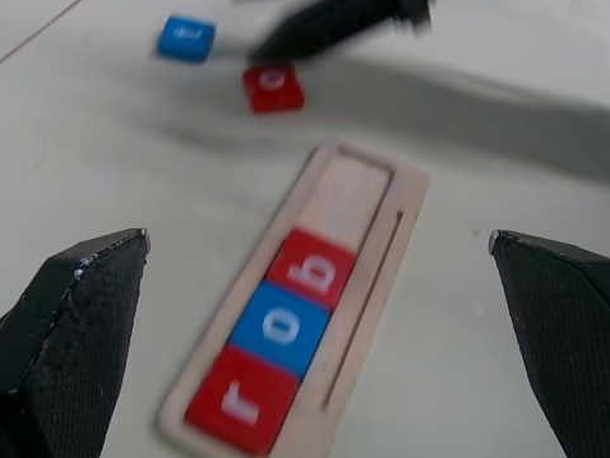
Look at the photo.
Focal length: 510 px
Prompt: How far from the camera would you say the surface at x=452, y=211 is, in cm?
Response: 25.1

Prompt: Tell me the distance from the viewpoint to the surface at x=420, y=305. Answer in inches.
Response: 8.6

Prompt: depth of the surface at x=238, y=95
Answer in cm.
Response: 27.2

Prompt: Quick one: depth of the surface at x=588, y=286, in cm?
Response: 7.5

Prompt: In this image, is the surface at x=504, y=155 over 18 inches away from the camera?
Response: No

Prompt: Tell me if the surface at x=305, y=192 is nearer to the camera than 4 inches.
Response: No

